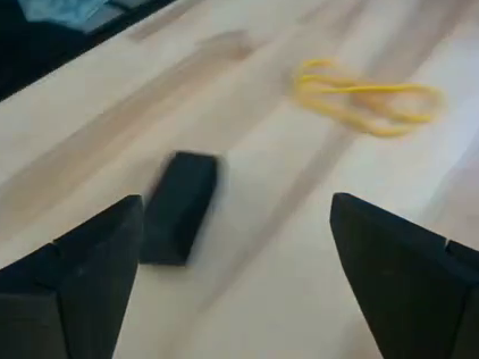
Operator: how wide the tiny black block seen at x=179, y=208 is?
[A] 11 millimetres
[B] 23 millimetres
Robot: [B]
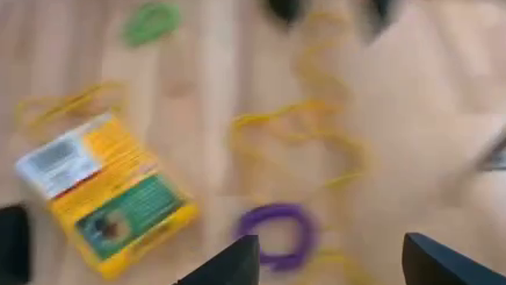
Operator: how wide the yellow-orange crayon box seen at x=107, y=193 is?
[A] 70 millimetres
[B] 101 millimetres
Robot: [A]
